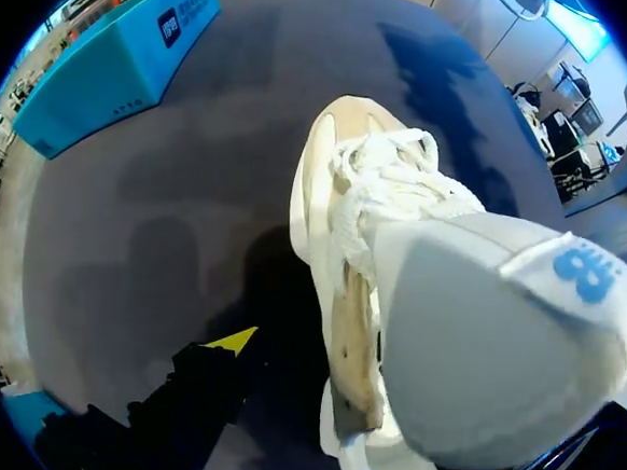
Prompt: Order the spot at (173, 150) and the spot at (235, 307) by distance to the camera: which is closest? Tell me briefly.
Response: The spot at (235, 307) is nearer the lens.

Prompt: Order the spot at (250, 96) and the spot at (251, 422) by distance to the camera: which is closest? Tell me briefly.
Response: The spot at (251, 422) is nearer the lens.

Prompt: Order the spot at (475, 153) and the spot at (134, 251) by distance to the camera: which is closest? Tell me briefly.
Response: The spot at (134, 251) is nearer the lens.

